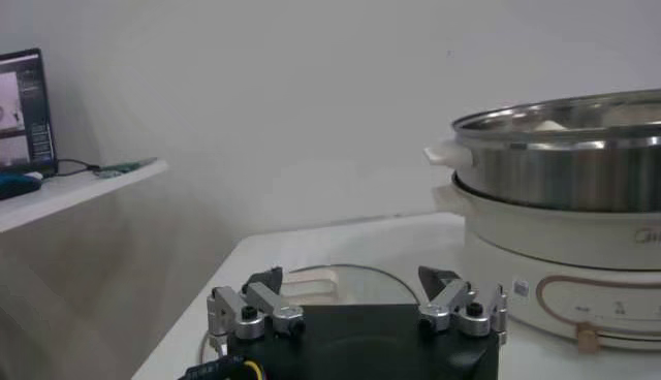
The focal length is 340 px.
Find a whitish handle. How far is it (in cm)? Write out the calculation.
Pixel: (448, 155)
Endpoints: (426, 154), (471, 154)
Size in the image = 471 - 426 = 45 px
True size ≈ 5.2 cm
Distance = focal length · true size / size in the image = 340 · 5.2 / 45 = 39.3 cm
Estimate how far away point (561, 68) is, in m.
0.65
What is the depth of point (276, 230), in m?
0.79
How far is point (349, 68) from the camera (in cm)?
67.9
